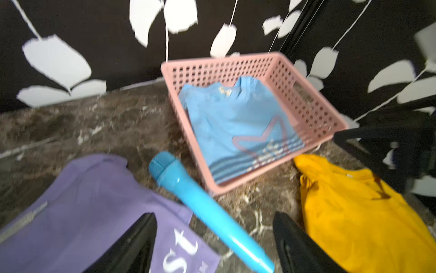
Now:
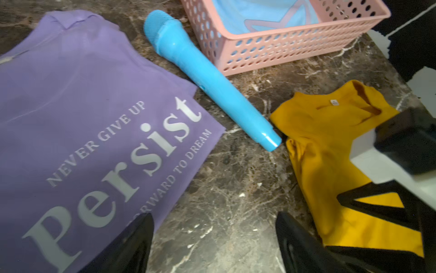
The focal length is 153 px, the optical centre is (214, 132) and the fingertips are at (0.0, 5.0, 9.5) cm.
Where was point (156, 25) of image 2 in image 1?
[159, 168]
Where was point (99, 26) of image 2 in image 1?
[111, 168]
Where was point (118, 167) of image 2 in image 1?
out of view
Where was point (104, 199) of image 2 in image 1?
out of view
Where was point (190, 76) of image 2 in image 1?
[188, 206]
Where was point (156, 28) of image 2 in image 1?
[159, 171]
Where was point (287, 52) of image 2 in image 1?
[271, 161]
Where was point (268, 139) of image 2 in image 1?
[262, 265]
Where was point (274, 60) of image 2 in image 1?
[260, 170]
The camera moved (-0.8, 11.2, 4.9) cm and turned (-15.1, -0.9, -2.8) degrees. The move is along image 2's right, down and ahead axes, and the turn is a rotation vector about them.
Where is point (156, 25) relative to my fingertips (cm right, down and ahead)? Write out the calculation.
Match in image 1: (159, 168)
Lens distortion: small, but non-square pixels can throw off triangulation
Estimated depth ~ 19.4 cm
Right of the camera ~ -7.3 cm
Down from the camera ~ -12.7 cm
Offset = (right, down, depth) - fingertips = (-7.3, -12.7, 19.4) - (0.0, 5.0, 9.5) = (-7.3, -17.7, 9.9) cm
Between the fingers? no
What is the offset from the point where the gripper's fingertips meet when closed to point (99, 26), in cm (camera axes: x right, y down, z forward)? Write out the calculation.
Match in image 1: (111, 168)
Lens distortion: small, but non-square pixels can throw off triangulation
Estimated depth ~ 19.8 cm
Right of the camera ~ -14.9 cm
Down from the camera ~ -12.9 cm
Offset = (right, down, depth) - fingertips = (-14.9, -12.9, 19.8) - (0.0, 5.0, 9.5) = (-14.9, -17.9, 10.3) cm
Between the fingers? no
